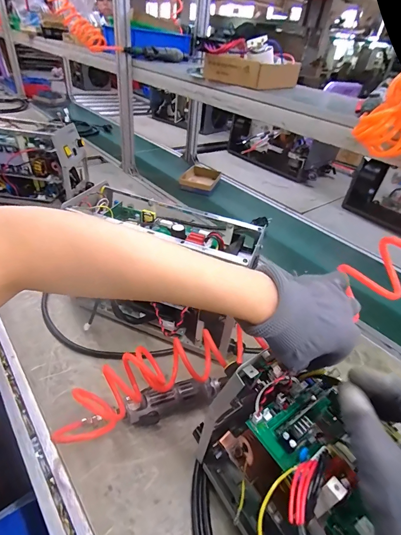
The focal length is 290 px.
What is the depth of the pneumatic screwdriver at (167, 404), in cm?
47.3
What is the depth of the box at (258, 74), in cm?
78.9
